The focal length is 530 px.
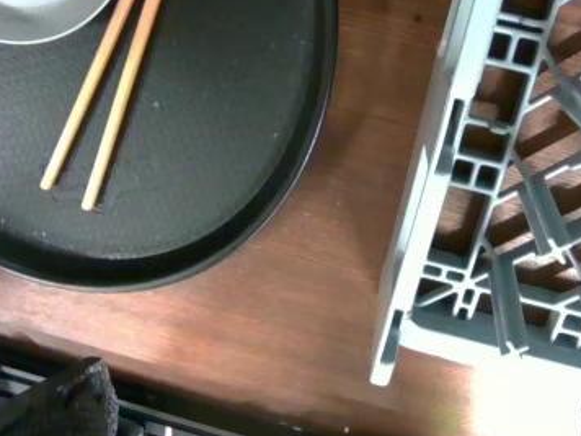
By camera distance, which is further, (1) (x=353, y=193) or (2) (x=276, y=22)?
(1) (x=353, y=193)

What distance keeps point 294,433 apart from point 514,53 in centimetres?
31.6

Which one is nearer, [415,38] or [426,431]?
[415,38]

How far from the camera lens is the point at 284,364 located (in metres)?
0.394

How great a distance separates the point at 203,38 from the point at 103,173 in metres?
0.116

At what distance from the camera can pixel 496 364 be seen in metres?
0.308

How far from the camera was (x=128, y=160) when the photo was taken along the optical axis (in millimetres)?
355

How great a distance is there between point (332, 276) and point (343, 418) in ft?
0.402

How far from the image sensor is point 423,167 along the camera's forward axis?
246 mm

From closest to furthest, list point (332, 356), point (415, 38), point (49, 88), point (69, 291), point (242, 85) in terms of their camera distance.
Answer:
point (415, 38), point (242, 85), point (49, 88), point (332, 356), point (69, 291)

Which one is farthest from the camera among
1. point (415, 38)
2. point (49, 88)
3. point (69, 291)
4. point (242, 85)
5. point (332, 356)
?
point (69, 291)

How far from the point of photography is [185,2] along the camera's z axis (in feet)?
0.987

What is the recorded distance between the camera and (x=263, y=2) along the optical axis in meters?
0.288

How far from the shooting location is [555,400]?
34.5cm

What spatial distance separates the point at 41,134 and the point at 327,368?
251 millimetres

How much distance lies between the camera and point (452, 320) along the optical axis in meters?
0.316

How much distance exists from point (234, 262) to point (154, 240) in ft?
0.187

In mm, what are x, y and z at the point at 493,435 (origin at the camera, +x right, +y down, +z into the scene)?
(145, 155, 371)

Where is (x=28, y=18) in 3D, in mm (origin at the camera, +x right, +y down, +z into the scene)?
(-156, -120, 329)

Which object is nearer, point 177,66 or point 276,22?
point 276,22

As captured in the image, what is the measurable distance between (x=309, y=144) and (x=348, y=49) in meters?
0.057

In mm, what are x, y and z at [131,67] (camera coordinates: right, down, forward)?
(-93, -89, 320)

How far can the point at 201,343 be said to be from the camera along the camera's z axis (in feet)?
1.336
